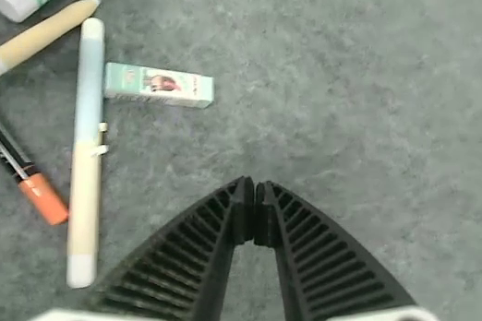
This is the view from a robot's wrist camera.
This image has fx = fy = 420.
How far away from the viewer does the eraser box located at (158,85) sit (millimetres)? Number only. 228
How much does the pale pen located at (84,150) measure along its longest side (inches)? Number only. 5.4
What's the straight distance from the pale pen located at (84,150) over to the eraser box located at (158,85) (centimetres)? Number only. 5.0
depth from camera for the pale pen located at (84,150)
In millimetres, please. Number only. 207
